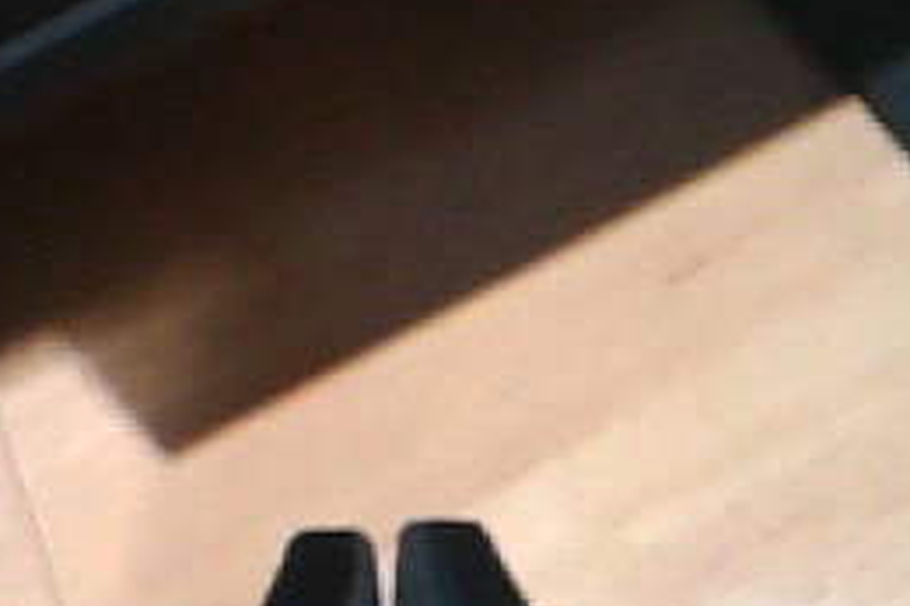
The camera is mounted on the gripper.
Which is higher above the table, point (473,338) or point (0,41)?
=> Point (0,41).
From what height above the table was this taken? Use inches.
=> Around 13.5 in.
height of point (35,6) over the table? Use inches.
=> Around 6.5 in.
